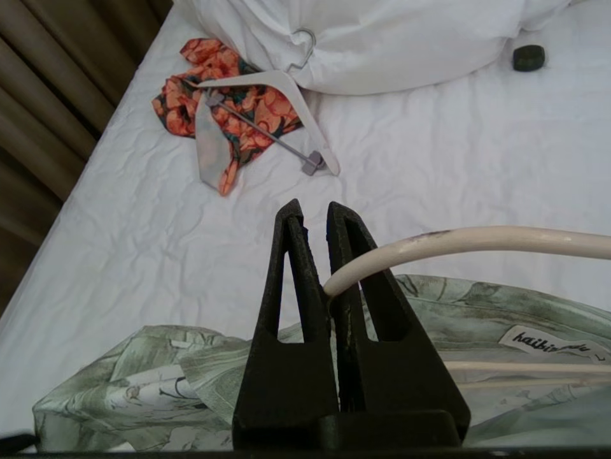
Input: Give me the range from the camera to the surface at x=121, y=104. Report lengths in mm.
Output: 1104 mm
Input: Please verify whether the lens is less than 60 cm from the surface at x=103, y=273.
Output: No
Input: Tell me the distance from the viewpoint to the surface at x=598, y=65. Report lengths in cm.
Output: 79.6 cm
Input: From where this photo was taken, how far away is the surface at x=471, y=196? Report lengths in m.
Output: 0.721 m
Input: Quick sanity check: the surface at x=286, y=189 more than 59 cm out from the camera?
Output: Yes
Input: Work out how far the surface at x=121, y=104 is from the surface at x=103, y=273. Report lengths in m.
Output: 0.514 m
